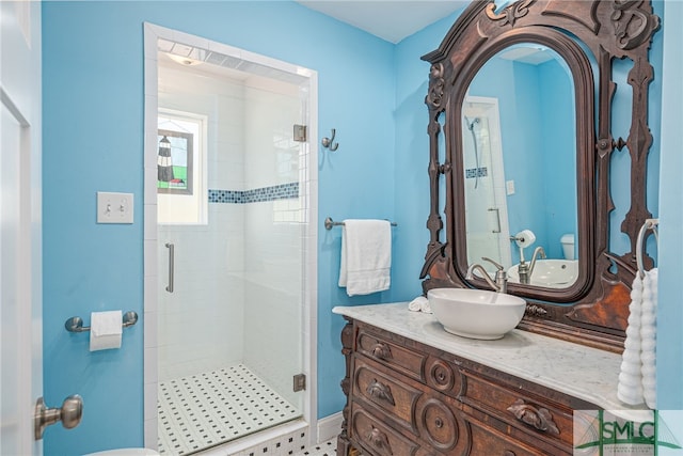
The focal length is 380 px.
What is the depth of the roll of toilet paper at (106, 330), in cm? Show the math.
Edge pixels: (105, 310), (105, 350)
True size ≈ 15.6 cm
Size in pixels = 350 - 310 = 40 px
Depth = focal length · true size / size in pixels = 380 · 15.6 / 40 = 148.2 cm
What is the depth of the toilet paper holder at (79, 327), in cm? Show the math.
Edge pixels: (64, 325), (137, 318)
True size ≈ 29.2 cm
Size in pixels = √((137 - 64)² + (325 - 318)²) = 73 px
Depth = focal length · true size / size in pixels = 380 · 29.2 / 73 = 152.0 cm
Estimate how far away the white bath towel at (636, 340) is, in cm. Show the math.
Edge pixels: (638, 274), (636, 406)
True size ≈ 33.6 cm
Size in pixels = √((638 - 636)² + (406 - 274)²) = 132 px
Depth = focal length · true size / size in pixels = 380 · 33.6 / 132 = 96.7 cm
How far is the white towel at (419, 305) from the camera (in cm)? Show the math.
Edge pixels: (407, 306), (429, 306)
True size ≈ 11.5 cm
Size in pixels = 429 - 407 = 22 px
Depth = focal length · true size / size in pixels = 380 · 11.5 / 22 = 198.6 cm
